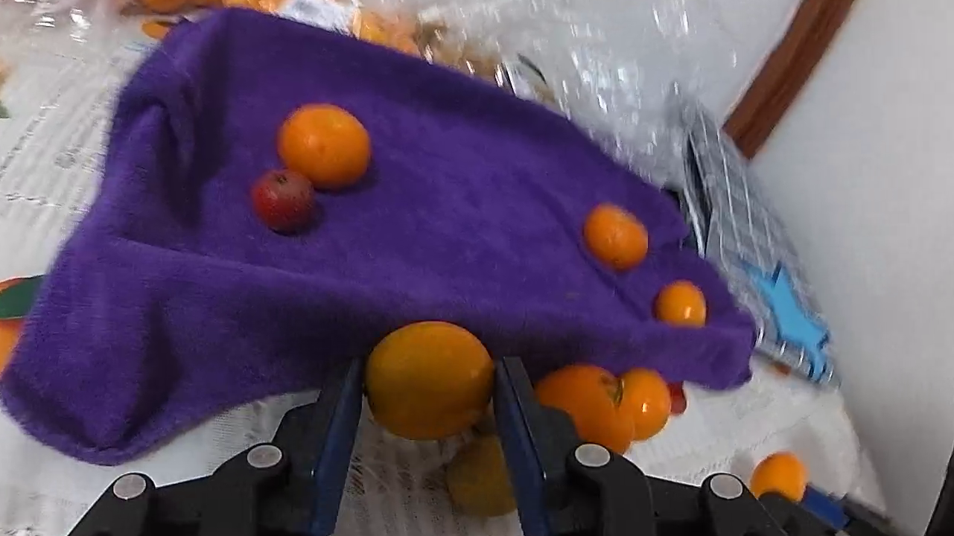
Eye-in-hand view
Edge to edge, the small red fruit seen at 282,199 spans 1.0 inches.
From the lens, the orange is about 4.4 inches away.
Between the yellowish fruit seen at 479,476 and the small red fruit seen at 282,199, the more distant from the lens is the small red fruit.
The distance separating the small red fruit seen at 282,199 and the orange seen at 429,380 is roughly 3.6 inches.
